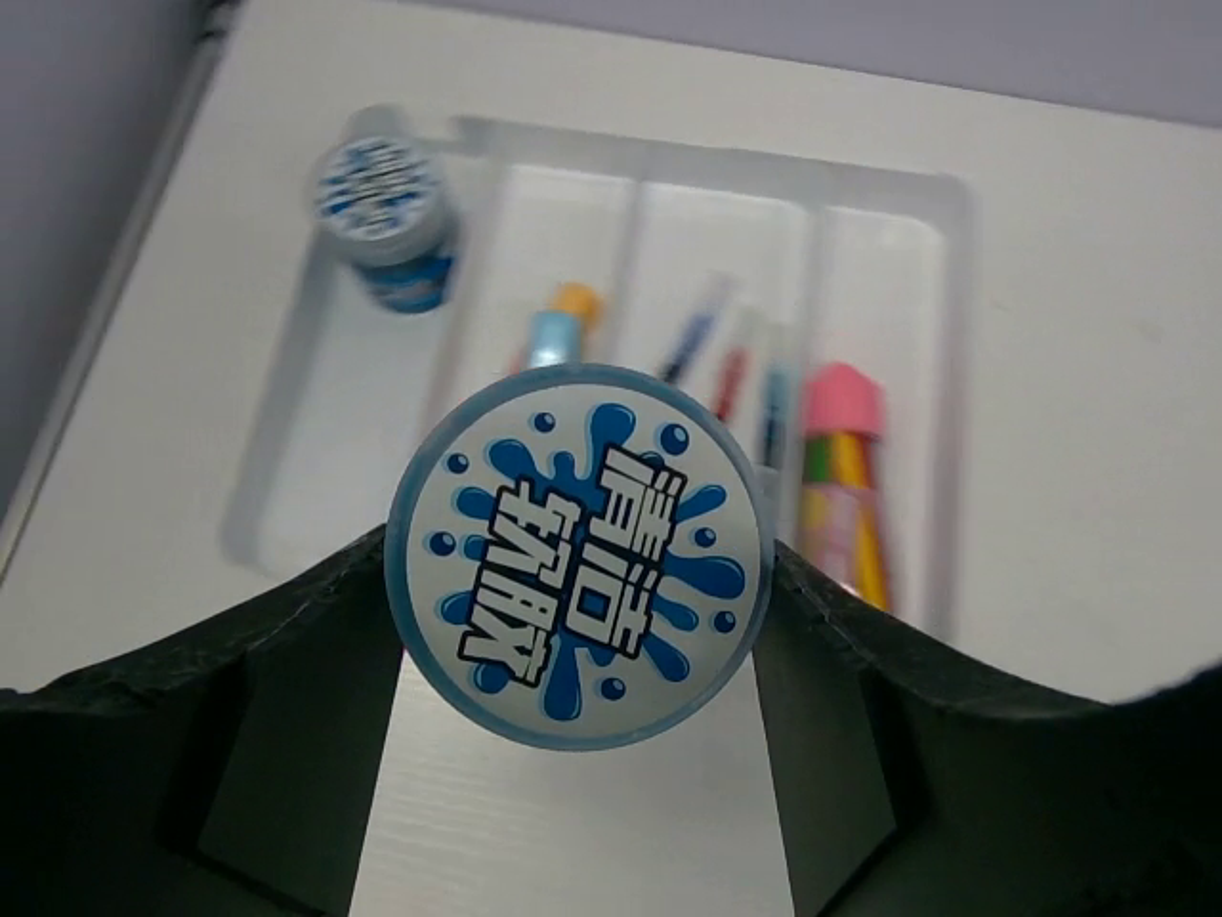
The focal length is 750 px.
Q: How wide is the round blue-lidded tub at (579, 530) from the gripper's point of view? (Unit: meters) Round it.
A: 0.06 meters wide.
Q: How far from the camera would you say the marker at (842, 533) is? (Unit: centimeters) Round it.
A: About 34 centimeters from the camera.
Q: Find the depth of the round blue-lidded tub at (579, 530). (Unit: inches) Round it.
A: Approximately 5 inches.
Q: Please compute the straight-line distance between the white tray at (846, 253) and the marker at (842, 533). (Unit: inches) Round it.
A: About 7 inches apart.
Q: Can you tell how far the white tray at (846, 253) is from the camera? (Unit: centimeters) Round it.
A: 42 centimeters from the camera.
